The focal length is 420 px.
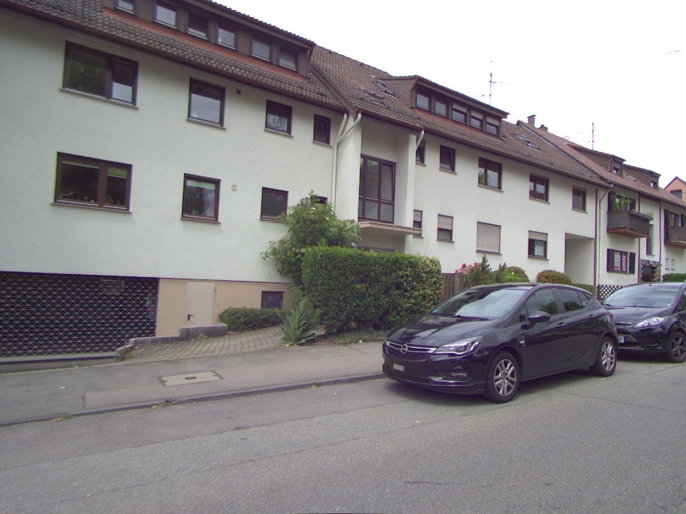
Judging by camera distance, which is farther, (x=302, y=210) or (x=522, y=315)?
(x=302, y=210)

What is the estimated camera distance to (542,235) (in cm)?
2113

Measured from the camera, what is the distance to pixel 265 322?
40.7 feet

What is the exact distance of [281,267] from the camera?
44.8 ft

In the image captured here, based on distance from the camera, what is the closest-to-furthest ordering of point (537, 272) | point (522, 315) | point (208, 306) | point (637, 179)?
point (522, 315) < point (208, 306) < point (537, 272) < point (637, 179)

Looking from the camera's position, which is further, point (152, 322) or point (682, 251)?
point (682, 251)

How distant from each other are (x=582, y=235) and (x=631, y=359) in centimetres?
1888

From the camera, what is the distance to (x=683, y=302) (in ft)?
27.1

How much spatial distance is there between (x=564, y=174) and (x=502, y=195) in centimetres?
427

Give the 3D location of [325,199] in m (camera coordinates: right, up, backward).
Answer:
(-0.61, 1.90, -14.47)

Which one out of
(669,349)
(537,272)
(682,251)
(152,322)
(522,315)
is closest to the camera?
(522,315)

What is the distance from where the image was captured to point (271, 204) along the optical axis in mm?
15881

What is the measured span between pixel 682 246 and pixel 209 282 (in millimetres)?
34387

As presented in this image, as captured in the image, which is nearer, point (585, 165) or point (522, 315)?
point (522, 315)

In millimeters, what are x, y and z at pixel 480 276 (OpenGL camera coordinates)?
(3869, -534, -11934)

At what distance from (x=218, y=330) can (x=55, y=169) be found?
18.1 ft

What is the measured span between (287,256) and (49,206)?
21.1 ft

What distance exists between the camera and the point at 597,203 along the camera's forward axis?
2409cm

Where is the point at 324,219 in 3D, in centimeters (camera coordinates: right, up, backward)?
(-62, 118, -1375)

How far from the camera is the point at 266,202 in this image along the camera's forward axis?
16.2m

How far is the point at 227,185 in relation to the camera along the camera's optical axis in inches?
498

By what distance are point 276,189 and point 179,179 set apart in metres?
3.02

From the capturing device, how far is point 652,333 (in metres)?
7.63
